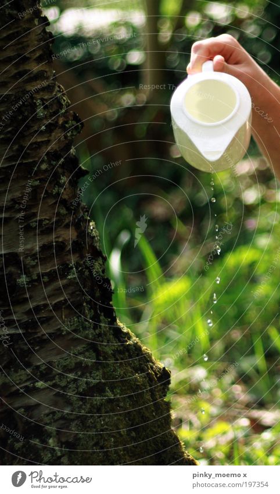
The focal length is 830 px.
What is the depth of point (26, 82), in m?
1.119
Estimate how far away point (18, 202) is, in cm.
112.7
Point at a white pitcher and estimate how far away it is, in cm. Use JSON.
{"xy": [212, 119], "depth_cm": 124.9}
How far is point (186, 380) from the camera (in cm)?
170.7
